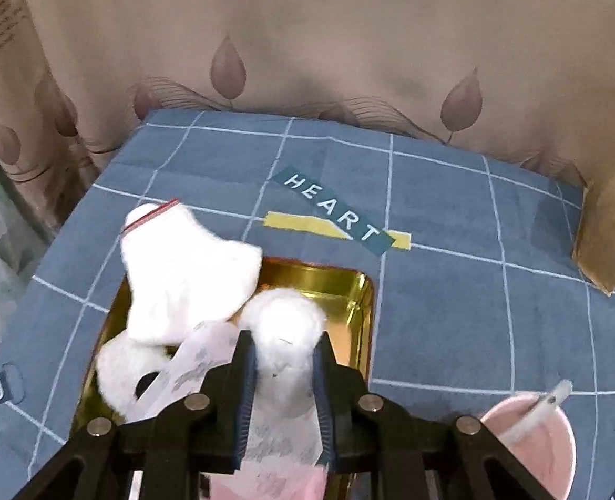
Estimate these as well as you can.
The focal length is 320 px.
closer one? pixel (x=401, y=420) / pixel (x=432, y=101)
Pixel (x=401, y=420) is closer.
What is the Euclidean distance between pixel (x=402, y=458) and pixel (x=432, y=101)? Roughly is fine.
Just about 37 cm.
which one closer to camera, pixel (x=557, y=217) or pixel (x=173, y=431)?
Pixel (x=173, y=431) is closest.
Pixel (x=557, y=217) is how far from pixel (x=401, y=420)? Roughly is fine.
It's about 39 cm.
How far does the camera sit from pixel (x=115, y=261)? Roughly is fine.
Depth: 27 cm.
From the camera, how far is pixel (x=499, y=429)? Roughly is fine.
It's about 15 cm away.
